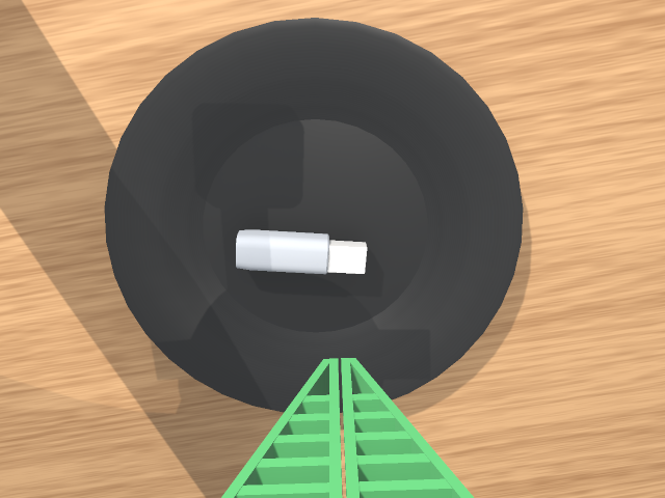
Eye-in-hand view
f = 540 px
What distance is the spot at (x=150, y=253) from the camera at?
24 cm

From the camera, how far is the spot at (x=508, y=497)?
31 cm

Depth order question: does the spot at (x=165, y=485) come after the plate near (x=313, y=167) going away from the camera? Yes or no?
yes

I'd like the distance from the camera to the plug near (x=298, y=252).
24 cm

